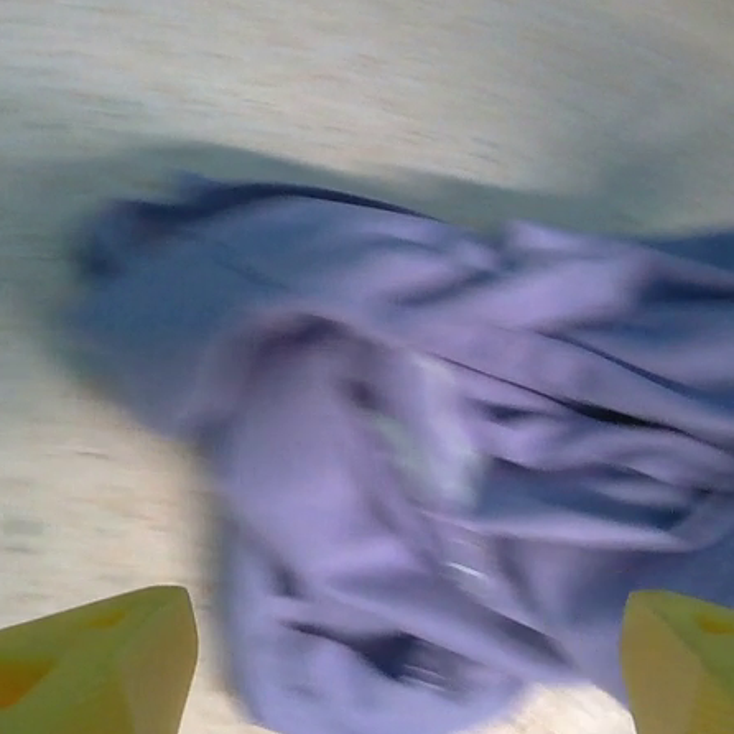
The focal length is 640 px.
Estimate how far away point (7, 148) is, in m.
0.193
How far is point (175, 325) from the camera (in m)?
0.174
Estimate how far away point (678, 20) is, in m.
0.444
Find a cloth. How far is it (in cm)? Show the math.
Position in the image: (466, 436)
Edges: (498, 236), (498, 715)
Span in the image = 715 - 236 = 479 px
Real span ≈ 17.3 cm
Depth = focal length * real span / span in the image = 640 * 17.3 / 479 = 23.1 cm
